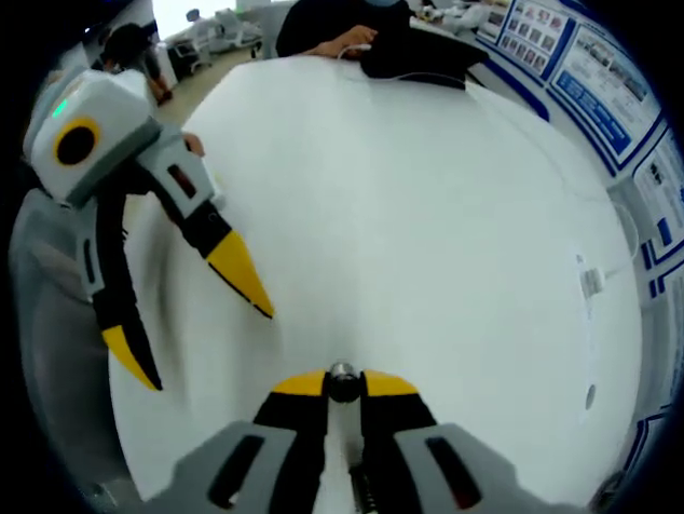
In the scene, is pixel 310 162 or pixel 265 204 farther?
pixel 310 162

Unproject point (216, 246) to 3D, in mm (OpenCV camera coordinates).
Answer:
(-66, -6, 106)

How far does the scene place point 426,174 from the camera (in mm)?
216

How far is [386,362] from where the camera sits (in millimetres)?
145

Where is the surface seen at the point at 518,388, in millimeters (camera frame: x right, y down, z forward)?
(163, 120, 135)

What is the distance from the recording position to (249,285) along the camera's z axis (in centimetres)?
11.9

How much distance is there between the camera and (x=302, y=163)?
21.1 cm

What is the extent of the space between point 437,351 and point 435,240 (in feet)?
0.306

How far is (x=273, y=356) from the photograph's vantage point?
0.467 feet

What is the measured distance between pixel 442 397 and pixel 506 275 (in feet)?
0.421

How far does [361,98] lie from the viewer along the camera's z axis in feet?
0.896

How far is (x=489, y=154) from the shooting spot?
0.248 m

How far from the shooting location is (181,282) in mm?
157

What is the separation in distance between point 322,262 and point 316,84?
0.309 meters

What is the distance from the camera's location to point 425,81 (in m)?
0.328

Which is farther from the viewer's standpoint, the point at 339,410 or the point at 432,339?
the point at 432,339

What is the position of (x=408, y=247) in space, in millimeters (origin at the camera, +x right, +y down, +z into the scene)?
(54, -8, 181)

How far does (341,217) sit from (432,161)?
0.132 metres

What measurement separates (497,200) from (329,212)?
7.68 inches

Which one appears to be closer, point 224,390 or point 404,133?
point 224,390

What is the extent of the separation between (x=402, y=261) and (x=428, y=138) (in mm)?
178

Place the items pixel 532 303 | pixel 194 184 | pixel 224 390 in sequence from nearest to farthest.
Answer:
pixel 194 184 < pixel 224 390 < pixel 532 303

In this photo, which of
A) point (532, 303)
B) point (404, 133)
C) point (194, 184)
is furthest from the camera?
point (404, 133)
